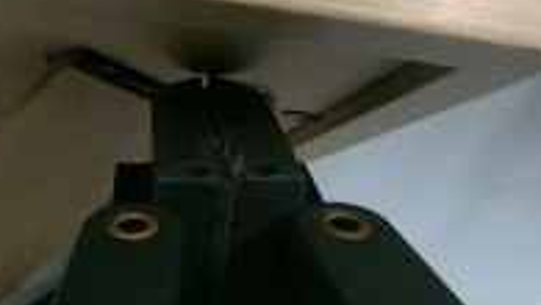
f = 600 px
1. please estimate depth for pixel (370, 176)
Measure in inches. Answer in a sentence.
The depth of pixel (370, 176) is 7.7 in.
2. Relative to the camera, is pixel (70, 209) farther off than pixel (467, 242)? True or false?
false
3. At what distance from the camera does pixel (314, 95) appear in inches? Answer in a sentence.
Along the camera's viewing axis, pixel (314, 95) is 4.8 in out.
